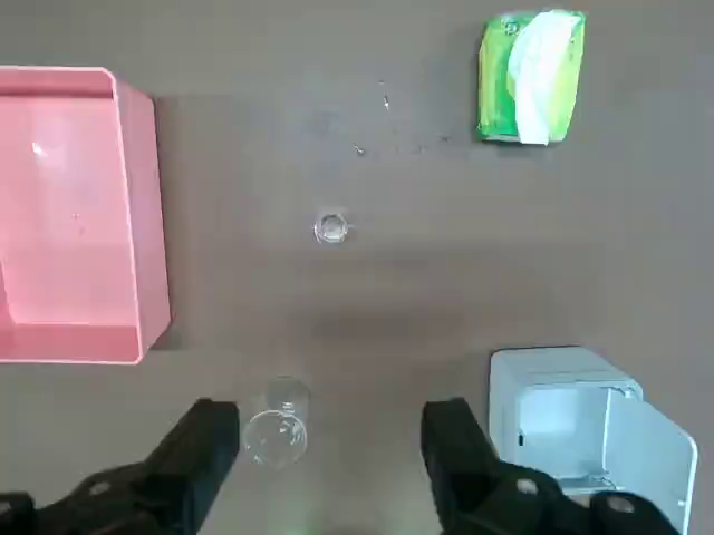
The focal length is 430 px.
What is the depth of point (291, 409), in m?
0.623
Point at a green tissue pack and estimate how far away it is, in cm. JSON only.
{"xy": [531, 50], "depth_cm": 43.7}
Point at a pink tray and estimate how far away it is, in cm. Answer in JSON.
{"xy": [83, 259], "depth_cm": 57.2}
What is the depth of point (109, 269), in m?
0.575
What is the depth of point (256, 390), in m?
0.616
